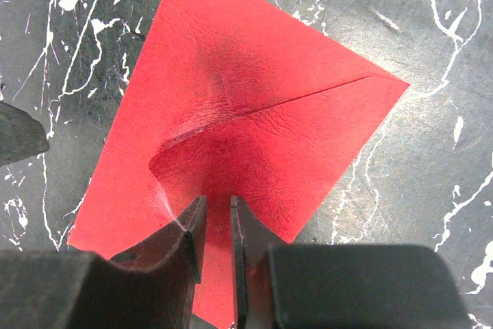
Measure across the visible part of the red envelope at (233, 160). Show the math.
Physical size ≈ 10.9 cm
Edges: (124, 97), (315, 208)
Size in pixels = √((315 - 124)² + (208 - 97)²) = 221 px
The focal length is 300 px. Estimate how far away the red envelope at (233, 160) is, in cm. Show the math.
Depth = focal length · physical size / size in pixels = 300 · 10.9 / 221 = 14.8 cm
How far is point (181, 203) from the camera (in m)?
0.158
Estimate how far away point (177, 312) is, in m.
0.077
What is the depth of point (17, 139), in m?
0.111
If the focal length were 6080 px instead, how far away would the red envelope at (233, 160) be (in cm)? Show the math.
Depth = focal length · physical size / size in pixels = 6080 · 10.9 / 221 = 299.9 cm
